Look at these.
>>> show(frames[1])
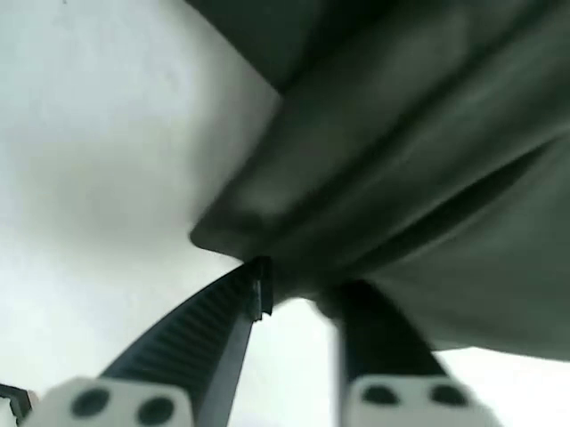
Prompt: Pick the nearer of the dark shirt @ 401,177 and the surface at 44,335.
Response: the dark shirt @ 401,177

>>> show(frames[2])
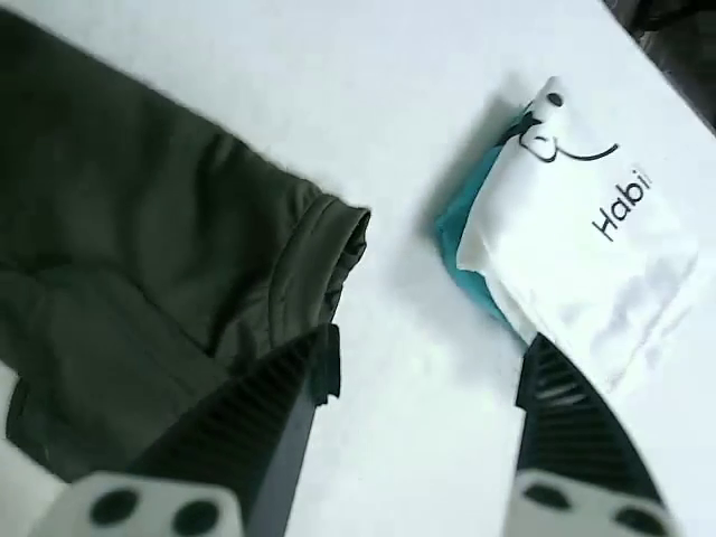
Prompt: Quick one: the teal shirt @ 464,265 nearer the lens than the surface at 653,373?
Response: yes

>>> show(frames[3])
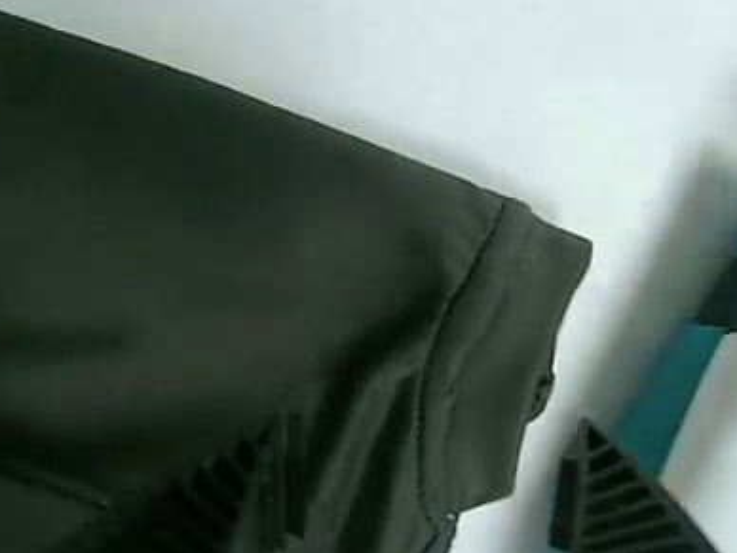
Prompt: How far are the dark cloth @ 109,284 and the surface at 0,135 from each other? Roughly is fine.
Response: about 4 cm

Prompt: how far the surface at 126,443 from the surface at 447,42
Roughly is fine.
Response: about 12 cm

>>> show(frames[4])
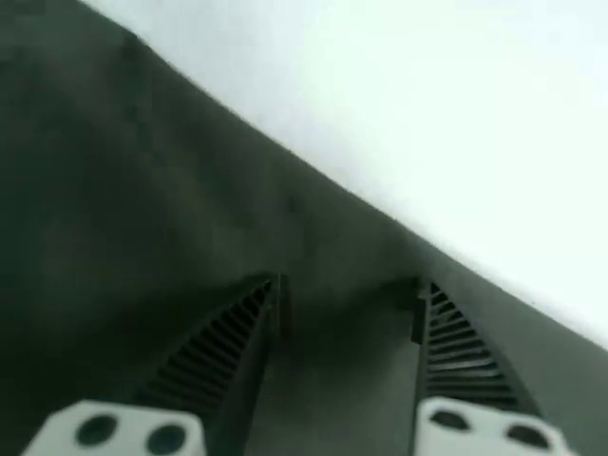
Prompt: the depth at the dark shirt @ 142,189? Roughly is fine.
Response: about 15 cm

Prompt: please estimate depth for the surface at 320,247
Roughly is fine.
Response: about 15 cm

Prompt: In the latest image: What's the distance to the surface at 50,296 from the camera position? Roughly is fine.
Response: about 14 cm

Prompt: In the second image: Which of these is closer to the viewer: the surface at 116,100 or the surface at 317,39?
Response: the surface at 116,100

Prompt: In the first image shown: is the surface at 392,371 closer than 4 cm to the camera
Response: no

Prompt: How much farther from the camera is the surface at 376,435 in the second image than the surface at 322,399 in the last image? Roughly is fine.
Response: 14 cm

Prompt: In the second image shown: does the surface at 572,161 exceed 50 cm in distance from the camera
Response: no

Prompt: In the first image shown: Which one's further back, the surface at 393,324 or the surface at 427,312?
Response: the surface at 427,312

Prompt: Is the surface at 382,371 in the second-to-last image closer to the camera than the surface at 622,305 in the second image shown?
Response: yes

